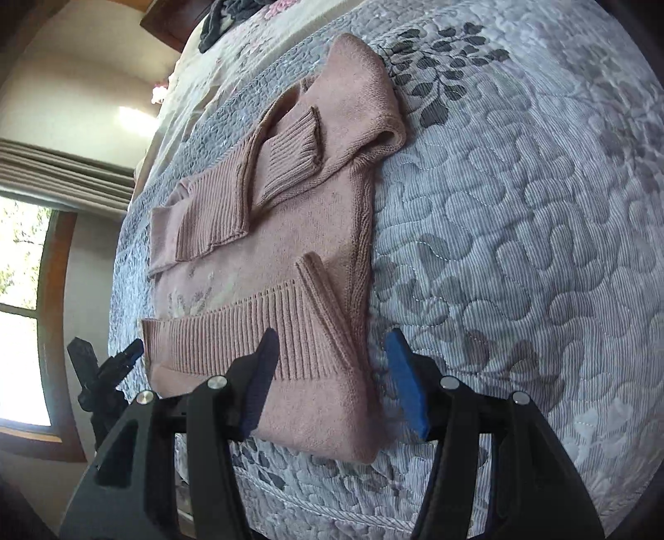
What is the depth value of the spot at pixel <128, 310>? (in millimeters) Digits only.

552

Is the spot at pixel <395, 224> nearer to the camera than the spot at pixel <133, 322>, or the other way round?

spot at pixel <395, 224>

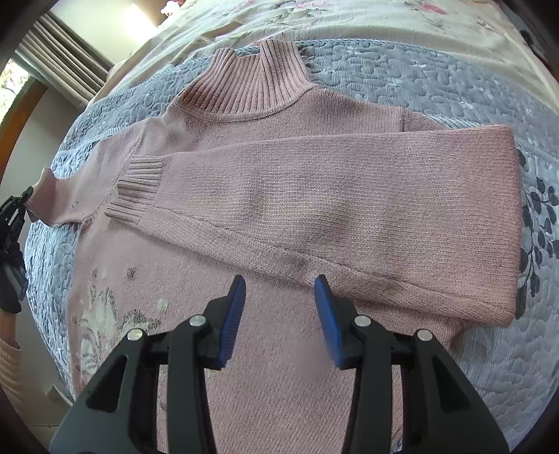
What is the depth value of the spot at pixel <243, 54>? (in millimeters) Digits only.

261

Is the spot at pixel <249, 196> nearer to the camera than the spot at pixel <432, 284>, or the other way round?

spot at pixel <432, 284>

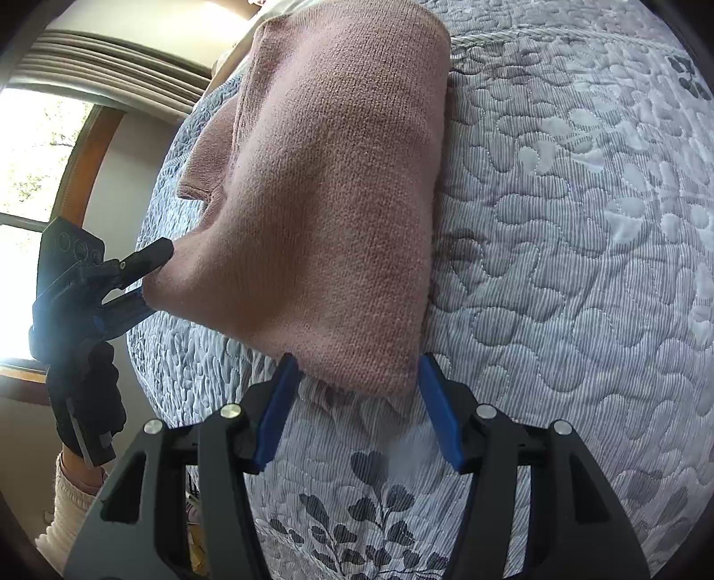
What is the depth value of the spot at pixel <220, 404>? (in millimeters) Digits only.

240

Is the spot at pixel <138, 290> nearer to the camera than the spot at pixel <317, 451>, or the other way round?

spot at pixel <317, 451>

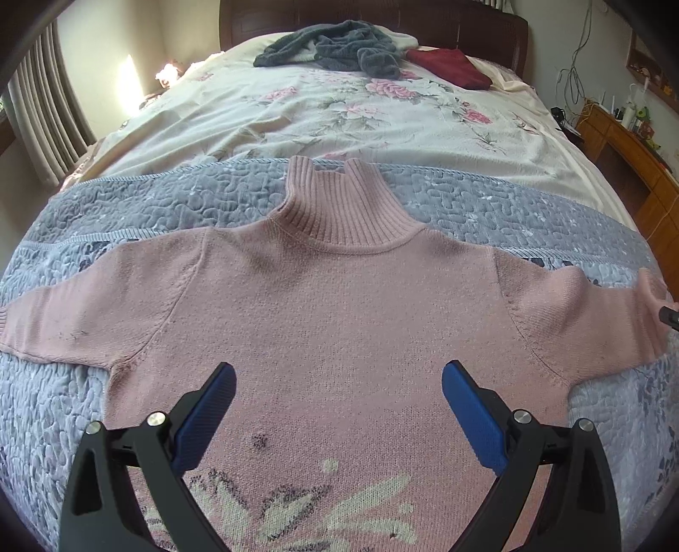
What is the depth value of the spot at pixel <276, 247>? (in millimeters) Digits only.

269

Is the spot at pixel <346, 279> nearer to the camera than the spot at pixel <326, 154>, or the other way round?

spot at pixel <346, 279>

